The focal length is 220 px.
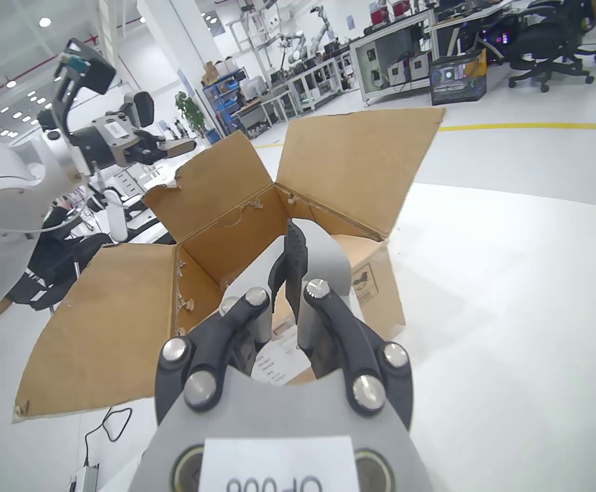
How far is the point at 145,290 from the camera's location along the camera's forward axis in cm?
29.5

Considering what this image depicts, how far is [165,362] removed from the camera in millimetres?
66

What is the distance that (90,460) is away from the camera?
3.107 ft

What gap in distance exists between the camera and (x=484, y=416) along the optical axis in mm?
198

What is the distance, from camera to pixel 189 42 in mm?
5565

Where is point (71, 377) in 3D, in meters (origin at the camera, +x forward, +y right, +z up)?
(0.178, -0.184, -0.117)

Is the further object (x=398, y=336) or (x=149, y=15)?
(x=149, y=15)

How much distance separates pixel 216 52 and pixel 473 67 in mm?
6438

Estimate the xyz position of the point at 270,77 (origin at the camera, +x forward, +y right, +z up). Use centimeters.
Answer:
(512.4, -42.5, 384.2)

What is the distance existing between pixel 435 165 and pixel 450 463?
1814 millimetres

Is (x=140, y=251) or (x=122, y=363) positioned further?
(x=140, y=251)

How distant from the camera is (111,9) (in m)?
4.916

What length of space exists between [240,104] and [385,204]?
6.681 metres

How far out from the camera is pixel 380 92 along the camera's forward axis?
123.69 inches

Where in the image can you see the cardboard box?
(354,153)

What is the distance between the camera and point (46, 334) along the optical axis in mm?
204

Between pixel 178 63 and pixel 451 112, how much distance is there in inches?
261.11

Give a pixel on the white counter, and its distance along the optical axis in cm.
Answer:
[489, 279], 28.9 cm

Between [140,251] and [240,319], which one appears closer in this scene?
[240,319]
